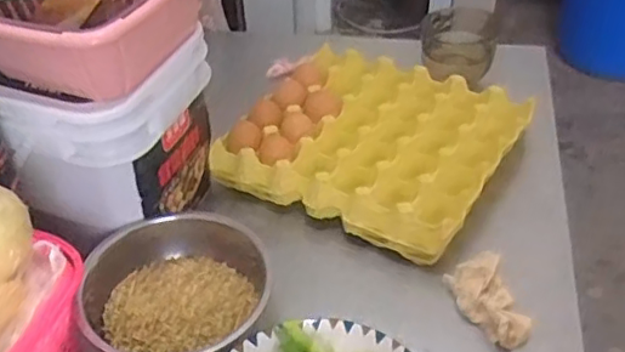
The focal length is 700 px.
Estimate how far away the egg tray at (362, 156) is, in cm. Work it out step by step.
Opposite edges: (216, 139), (456, 236)
Actual size ≈ 31.1 cm
Apparent size = sqrt((456 - 216)^2 + (236 - 139)^2) = 259 px
Depth = focal length * actual size / apparent size = 700 * 31.1 / 259 = 84.1 cm
